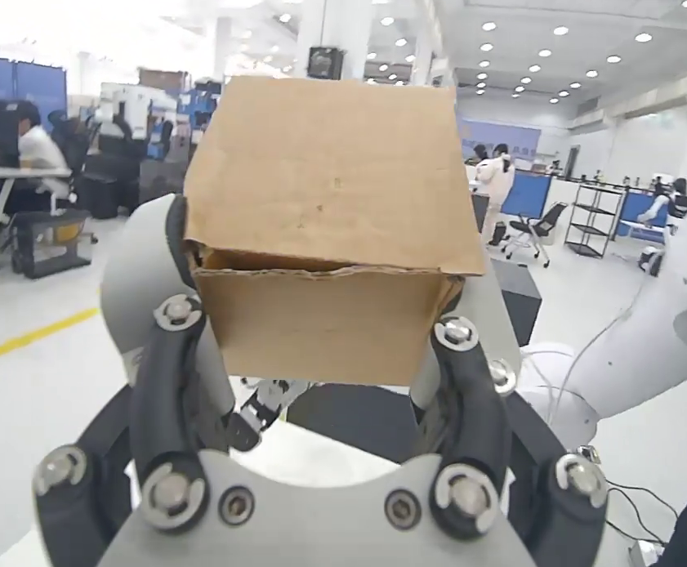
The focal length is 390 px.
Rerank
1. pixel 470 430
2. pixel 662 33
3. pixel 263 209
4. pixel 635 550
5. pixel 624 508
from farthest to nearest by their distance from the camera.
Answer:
pixel 662 33, pixel 624 508, pixel 635 550, pixel 263 209, pixel 470 430

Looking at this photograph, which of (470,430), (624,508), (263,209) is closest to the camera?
(470,430)

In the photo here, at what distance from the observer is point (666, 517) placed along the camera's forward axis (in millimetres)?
1656

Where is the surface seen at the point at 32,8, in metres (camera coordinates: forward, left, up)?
(5.229, 5.005, 4.369)

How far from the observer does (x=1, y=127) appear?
7.858 ft

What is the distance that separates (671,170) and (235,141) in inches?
325.31

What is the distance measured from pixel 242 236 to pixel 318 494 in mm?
58

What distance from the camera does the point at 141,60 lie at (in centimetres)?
632.6

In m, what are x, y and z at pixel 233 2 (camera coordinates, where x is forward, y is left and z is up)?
(6.443, 2.023, 5.178)

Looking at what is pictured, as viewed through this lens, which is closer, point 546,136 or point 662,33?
point 662,33

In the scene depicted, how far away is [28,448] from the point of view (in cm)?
142.6

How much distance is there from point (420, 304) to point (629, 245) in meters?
7.73

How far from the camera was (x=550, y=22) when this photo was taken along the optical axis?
6.16 meters

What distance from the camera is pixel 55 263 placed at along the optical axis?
108.57 inches

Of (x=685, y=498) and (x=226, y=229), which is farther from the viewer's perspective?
(x=685, y=498)

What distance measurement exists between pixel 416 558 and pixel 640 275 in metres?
6.79

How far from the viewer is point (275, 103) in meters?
0.12

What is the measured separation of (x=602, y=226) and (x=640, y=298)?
22.845 feet

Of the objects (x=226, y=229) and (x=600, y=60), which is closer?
(x=226, y=229)

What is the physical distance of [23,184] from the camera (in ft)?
8.92

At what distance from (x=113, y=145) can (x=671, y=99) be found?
8.33m

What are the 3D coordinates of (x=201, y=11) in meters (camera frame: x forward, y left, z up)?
(6.438, 2.622, 5.006)

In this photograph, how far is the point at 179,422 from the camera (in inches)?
2.87
